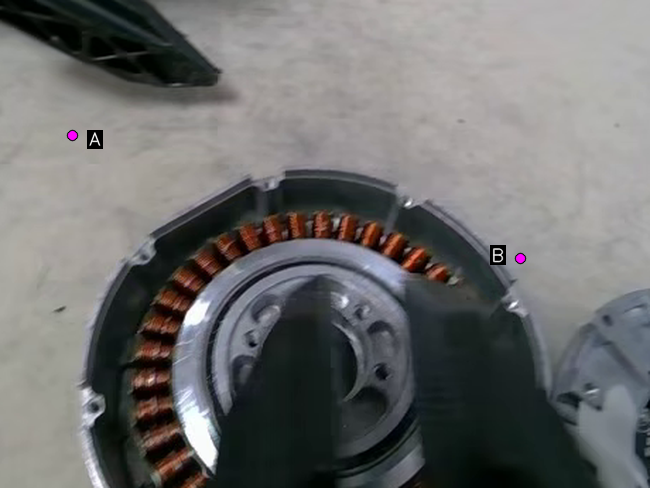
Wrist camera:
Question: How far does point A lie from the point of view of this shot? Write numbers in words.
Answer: seventeen centimetres

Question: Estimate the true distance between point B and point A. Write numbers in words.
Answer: fourteen centimetres

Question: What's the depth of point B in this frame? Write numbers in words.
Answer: sixteen centimetres

